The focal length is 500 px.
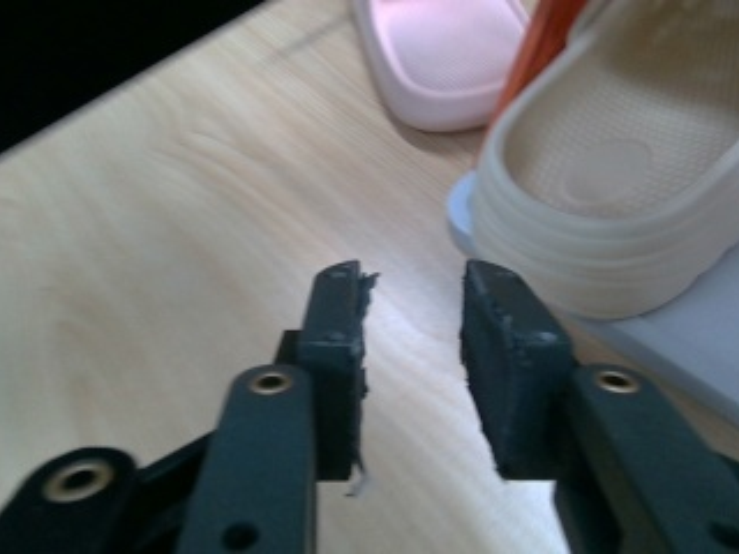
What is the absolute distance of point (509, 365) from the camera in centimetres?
7.8

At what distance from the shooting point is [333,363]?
0.077m

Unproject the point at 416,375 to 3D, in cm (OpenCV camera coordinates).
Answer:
(1.9, 3.8, 19.6)

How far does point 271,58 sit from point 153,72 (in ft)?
0.306

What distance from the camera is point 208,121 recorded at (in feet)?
1.050

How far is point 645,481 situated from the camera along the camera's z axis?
5.3 centimetres

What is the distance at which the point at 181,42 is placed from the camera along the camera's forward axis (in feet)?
1.325

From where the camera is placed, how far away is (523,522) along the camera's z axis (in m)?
0.160

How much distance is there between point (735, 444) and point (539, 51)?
16.1 centimetres

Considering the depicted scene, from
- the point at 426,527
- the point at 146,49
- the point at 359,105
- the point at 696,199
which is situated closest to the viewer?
the point at 696,199

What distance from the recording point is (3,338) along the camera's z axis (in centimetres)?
25.0

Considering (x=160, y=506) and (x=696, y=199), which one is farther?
(x=696, y=199)

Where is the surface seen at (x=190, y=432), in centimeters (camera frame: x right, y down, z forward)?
(-7.1, 6.2, 20.1)

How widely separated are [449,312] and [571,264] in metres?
0.063

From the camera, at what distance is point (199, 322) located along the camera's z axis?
23.1cm

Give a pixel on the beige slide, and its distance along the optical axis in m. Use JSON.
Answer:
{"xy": [682, 148], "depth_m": 0.179}

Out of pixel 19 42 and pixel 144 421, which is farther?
pixel 19 42

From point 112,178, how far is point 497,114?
0.755ft
